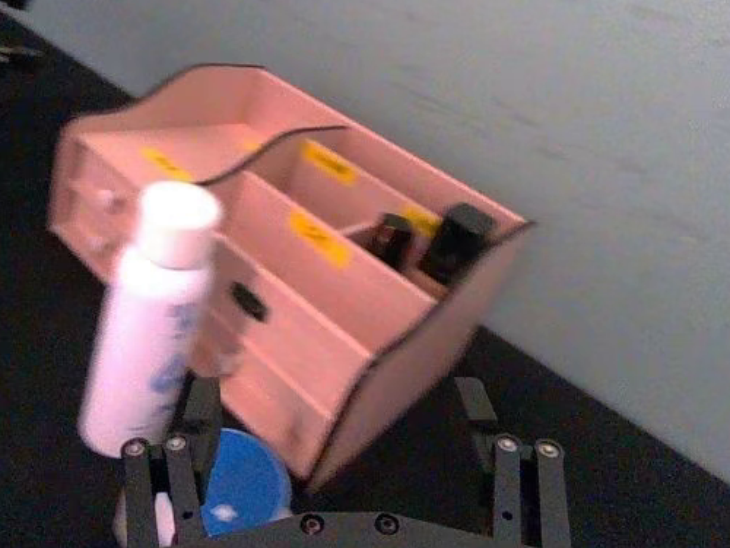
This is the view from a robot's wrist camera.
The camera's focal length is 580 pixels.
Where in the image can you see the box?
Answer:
column 286, row 303
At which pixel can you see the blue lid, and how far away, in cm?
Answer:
column 238, row 493, 24.1 cm
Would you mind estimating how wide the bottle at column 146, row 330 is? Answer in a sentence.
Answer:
My estimate is 4.5 cm.
